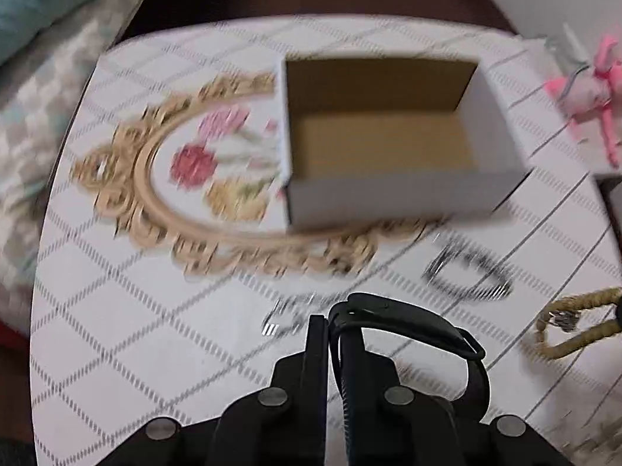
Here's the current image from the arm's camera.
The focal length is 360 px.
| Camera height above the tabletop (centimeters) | 26 |
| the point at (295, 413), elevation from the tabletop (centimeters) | 17 |
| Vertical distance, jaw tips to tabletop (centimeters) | 12 |
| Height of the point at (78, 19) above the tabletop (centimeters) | 2 |
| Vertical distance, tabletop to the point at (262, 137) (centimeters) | 0 |
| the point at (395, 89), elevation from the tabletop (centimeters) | 2 |
